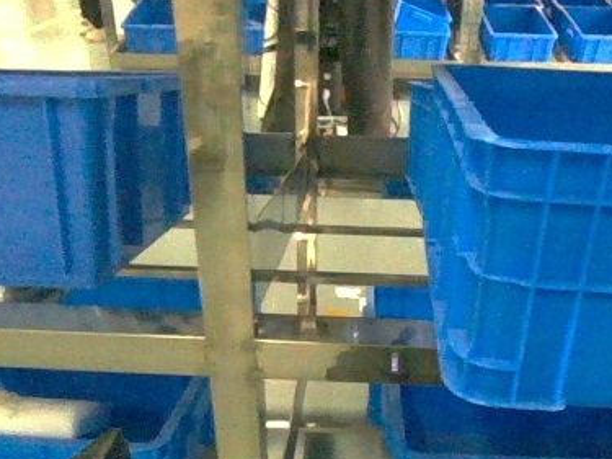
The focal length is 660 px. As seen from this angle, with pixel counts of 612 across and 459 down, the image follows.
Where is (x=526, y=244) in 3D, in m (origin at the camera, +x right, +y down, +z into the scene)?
(0.125, 0.008, 0.367)

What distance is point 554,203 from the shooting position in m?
0.36

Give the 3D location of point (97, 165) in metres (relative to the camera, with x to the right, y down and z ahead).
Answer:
(-0.179, -0.054, 0.588)

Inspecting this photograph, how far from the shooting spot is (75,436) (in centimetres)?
80.0

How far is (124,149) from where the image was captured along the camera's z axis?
25.02 inches

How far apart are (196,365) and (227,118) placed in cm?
20.5

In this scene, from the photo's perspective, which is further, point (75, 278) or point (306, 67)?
point (306, 67)

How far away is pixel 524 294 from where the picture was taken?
0.38 meters

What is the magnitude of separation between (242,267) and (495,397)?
0.20 m

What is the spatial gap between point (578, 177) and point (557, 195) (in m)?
0.01

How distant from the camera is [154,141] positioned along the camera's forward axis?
0.70 meters

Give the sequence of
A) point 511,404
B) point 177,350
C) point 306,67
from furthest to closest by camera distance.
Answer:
1. point 306,67
2. point 177,350
3. point 511,404

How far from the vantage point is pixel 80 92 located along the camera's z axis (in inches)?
21.73

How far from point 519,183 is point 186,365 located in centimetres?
31.0

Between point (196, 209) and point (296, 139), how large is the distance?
2.342ft

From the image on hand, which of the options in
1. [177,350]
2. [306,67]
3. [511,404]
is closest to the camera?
[511,404]

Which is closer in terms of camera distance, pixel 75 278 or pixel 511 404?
pixel 511 404

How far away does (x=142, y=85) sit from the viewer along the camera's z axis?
0.65m

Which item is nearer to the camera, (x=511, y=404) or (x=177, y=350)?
(x=511, y=404)

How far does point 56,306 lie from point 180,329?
0.12 m

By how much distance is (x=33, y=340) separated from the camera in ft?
1.79

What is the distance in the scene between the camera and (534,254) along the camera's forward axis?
14.49 inches

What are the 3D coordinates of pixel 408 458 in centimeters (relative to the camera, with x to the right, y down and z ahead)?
(11.7, 26.2, 72.8)
